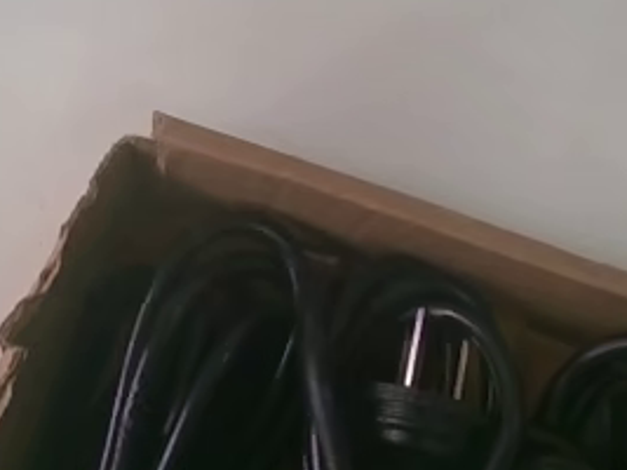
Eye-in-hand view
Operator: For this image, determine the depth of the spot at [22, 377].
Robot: Roughly 20.9 cm from the viewpoint.
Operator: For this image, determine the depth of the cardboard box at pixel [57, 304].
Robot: Roughly 21.9 cm from the viewpoint.
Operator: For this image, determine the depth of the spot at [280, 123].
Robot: Roughly 28.0 cm from the viewpoint.
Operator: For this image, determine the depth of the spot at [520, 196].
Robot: Roughly 29.0 cm from the viewpoint.
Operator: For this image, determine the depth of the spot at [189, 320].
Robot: Roughly 22.3 cm from the viewpoint.
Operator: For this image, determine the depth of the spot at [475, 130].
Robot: Roughly 29.3 cm from the viewpoint.
